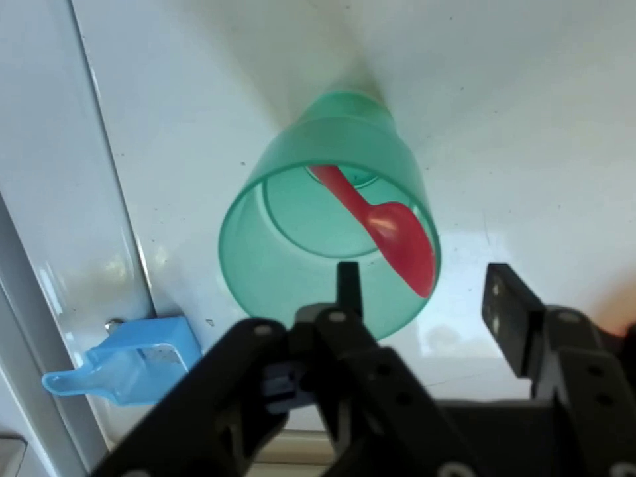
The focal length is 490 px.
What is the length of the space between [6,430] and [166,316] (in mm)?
259

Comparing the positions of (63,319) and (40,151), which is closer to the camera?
(40,151)

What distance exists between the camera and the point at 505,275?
152mm

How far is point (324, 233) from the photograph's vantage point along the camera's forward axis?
27.2 cm

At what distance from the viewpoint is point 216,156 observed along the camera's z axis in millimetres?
328

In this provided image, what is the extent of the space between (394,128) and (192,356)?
0.814 ft

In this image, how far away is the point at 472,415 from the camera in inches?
3.60

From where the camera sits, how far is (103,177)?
0.346 meters

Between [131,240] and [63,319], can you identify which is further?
[63,319]

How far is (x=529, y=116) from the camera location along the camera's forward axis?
29.5cm

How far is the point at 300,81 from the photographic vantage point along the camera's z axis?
296 mm

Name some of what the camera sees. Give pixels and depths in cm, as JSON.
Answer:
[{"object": "cup", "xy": [342, 142], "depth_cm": 18.6}, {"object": "small light-blue scoop", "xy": [150, 364], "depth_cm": 43.2}, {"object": "spoon", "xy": [397, 242], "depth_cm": 19.5}]

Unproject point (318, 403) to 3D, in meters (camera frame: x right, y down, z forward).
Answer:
(0.000, 0.042, 0.124)

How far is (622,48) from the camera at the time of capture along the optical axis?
27.1 cm

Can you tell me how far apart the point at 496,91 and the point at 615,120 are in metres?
0.076

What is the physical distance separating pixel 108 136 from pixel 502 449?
12.42 inches

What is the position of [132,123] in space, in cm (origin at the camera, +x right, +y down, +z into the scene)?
(-12.0, -7.5, 32.0)

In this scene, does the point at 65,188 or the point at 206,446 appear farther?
the point at 65,188
